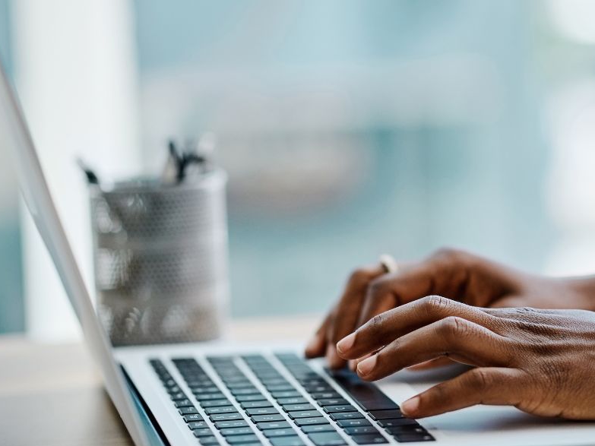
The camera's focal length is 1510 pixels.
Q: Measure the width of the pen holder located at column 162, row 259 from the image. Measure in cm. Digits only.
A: 8.6
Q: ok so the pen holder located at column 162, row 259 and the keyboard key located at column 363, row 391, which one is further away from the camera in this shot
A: pen holder
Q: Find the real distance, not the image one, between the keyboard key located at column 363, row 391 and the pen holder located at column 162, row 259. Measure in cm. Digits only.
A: 25.2
